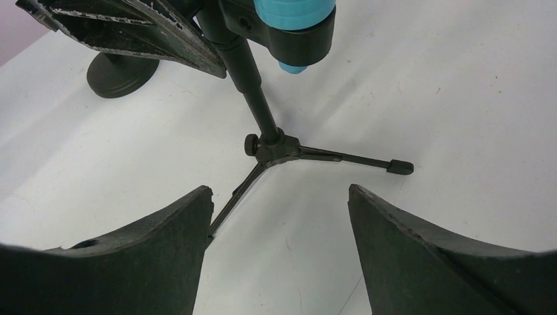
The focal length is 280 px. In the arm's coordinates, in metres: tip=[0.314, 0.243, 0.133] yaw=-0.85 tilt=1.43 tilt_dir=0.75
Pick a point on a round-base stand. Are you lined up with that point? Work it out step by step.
Round-base stand: pixel (119, 72)
Where the gripper would land if lowered vertically: (309, 246)
Gap right in the image ≈ -0.253 m
Gap up in the image ≈ 0.246 m
Image right, in the arm's axes = (cos(yaw), sin(yaw)) = (cos(-0.85), sin(-0.85)) = (0.660, -0.751)
Image up, in the arm's axes = (-sin(yaw), cos(yaw)) = (0.751, 0.660)
Move = gap right · image right + gap up · image up = -0.253 · (0.660, -0.751) + 0.246 · (0.751, 0.660) = (0.018, 0.352) m
Target = tip + move = (0.314, 0.243) + (0.018, 0.352) = (0.332, 0.595) m
Length of the move = √(0.018² + 0.352²) = 0.352 m
Lined up (within 0.02 m)? 0.352 ≥ 0.02, so no
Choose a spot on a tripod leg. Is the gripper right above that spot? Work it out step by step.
Tripod leg: pixel (401, 167)
Where the gripper would land if lowered vertically: (309, 246)
Gap right in the image ≈ 0.089 m
Gap up in the image ≈ 0.065 m
Image right, in the arm's axes = (cos(yaw), sin(yaw)) = (cos(-0.85), sin(-0.85)) = (0.660, -0.751)
Image up, in the arm's axes = (-sin(yaw), cos(yaw)) = (0.751, 0.660)
Move = gap right · image right + gap up · image up = 0.089 · (0.660, -0.751) + 0.065 · (0.751, 0.660) = (0.108, -0.024) m
Target = tip + move = (0.314, 0.243) + (0.108, -0.024) = (0.422, 0.219) m
Length of the move = √(0.108² + (-0.024)²) = 0.111 m
Lined up (within 0.02 m)? 0.111 ≥ 0.02, so no
